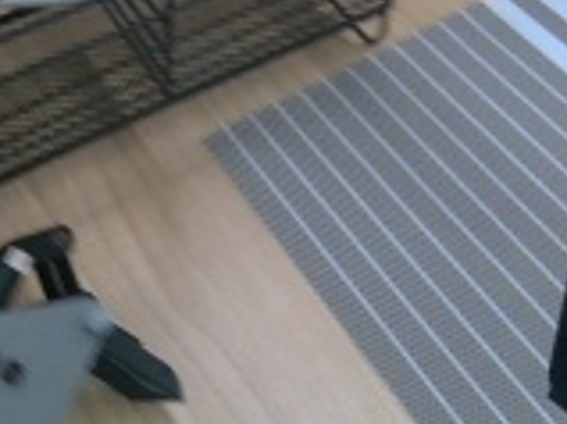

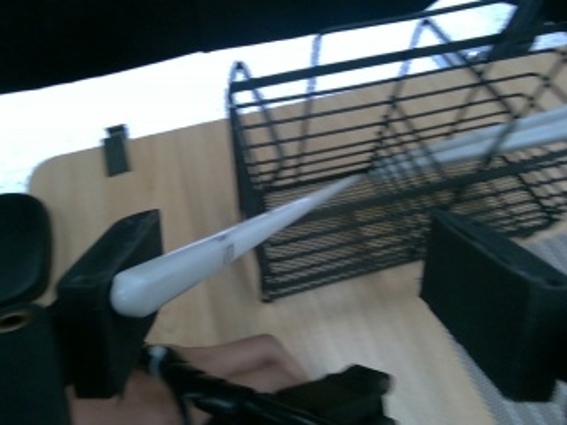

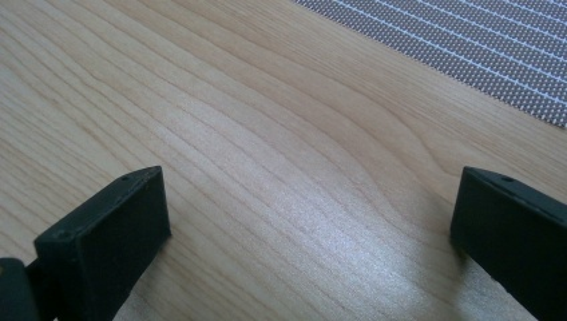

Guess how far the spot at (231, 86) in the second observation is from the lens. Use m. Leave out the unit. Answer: 0.183
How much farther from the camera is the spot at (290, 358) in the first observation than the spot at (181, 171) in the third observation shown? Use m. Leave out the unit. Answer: 0.179
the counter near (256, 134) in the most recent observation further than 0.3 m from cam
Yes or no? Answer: no
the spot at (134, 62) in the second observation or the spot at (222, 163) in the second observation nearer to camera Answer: spot at (222, 163) in the second observation
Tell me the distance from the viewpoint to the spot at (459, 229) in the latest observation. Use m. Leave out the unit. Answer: 0.087
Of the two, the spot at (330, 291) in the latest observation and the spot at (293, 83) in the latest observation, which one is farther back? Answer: spot at (293, 83) in the latest observation
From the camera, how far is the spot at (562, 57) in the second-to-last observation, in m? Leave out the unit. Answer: 0.237
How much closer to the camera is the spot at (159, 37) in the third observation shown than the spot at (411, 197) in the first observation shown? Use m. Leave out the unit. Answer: 0.188
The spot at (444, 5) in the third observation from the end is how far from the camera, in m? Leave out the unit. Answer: 0.381
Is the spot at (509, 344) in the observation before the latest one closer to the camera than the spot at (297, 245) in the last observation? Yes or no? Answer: yes
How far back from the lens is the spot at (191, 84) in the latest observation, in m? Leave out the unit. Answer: 0.123
